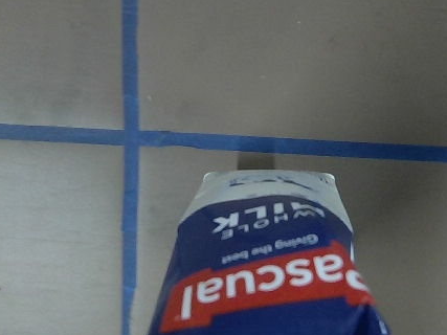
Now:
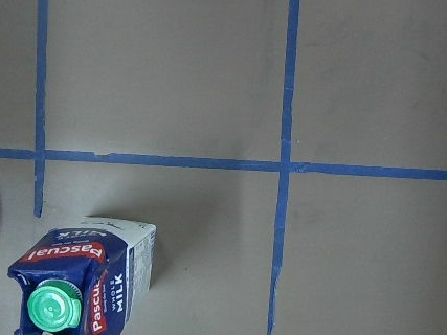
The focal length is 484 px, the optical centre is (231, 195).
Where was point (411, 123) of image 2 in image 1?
[327, 67]
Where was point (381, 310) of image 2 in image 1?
out of view
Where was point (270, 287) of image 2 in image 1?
[120, 316]
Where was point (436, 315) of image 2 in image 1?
out of view
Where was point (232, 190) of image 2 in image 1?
[55, 173]
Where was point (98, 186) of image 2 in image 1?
out of view
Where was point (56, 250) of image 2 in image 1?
moved
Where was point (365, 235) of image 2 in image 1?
hidden
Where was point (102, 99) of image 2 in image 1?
out of view
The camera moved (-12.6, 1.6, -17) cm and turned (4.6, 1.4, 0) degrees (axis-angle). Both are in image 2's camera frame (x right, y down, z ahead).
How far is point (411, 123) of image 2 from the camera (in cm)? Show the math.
Match in image 1: (327, 67)
Lens distortion: small
With the camera's turn undone = (327, 67) rotated by (-4.6, -1.4, 0) degrees = (313, 108)
Disparity in x = 313 - 411 = -98 px
Pixels from centre = 313 - 231 = 82 px
Depth = (focal length · move right - pixels from centre · move ahead) / disparity = (484 · (-12.6) - 82 · (-17)) / (-98) = (-6098.4 - (-1394)) / (-98) = -4704.4 / (-98) = 48.0 cm
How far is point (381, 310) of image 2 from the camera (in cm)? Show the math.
Match in image 1: out of view, so can't triangulate
Estimated depth ≈ 49.8 cm
